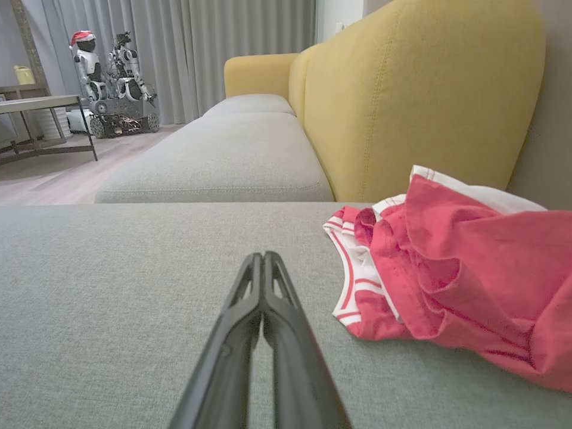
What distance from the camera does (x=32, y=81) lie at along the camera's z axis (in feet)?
8.237

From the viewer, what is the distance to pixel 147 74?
135.32 inches

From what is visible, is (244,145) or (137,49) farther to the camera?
(137,49)

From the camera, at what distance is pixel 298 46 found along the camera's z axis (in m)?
3.421

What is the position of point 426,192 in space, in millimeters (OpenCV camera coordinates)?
(116, -18, 258)

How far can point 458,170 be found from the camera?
1.874 feet

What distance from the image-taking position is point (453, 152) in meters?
0.555

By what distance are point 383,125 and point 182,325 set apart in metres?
0.479

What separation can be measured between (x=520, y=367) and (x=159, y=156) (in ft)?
2.598

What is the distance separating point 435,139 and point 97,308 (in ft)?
1.853

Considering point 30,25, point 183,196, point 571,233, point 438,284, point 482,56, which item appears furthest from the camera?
point 30,25

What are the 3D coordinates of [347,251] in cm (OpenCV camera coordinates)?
(6.2, 3.8, 30.8)

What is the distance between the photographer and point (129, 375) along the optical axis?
0.589ft

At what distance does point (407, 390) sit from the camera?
181 mm

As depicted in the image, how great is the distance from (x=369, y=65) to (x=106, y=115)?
10.576ft

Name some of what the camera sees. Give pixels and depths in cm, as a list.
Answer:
- mustard-yellow padded backrest (414,89): 51.4 cm

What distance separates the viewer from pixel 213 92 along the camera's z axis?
3.576m

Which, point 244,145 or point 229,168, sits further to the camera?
point 244,145
